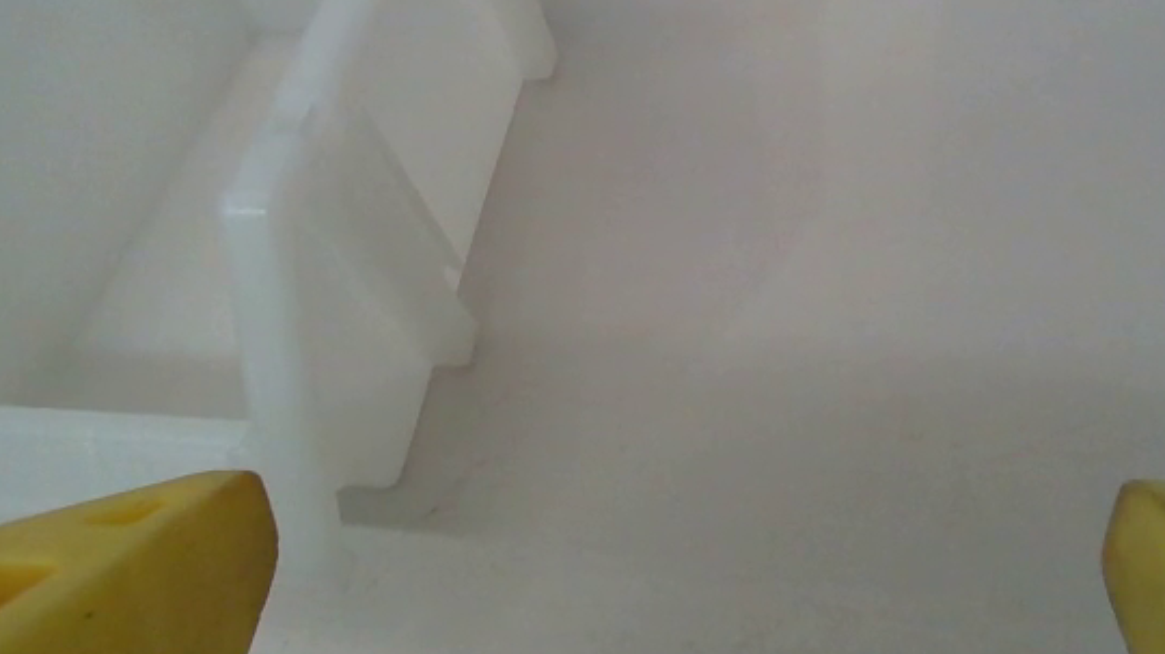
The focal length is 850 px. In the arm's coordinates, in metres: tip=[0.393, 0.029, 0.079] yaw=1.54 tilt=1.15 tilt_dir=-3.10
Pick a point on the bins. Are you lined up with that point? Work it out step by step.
Bins: at (361, 195)
Going straight down, the gripper lands at: (751, 652)
Offset right in the image ≈ -0.058 m
Offset up in the image ≈ 0.060 m
Image right, in the arm's axes = (cos(yaw), sin(yaw)) = (cos(1.54), sin(1.54)) = (0.031, 1.000)
Image up, in the arm's axes = (-sin(yaw), cos(yaw)) = (-1.000, 0.031)
Move = offset right · image right + offset up · image up = -0.058 · (0.031, 1.000) + 0.060 · (-1.000, 0.031) = (-0.062, -0.056) m
Goal = tip + move = (0.393, 0.029) + (-0.062, -0.056) = (0.331, -0.027) m
Distance to move = √((-0.062)² + (-0.056)²) = 0.084 m
Lined up (within 0.02 m)? 0.084 ≥ 0.02, so no
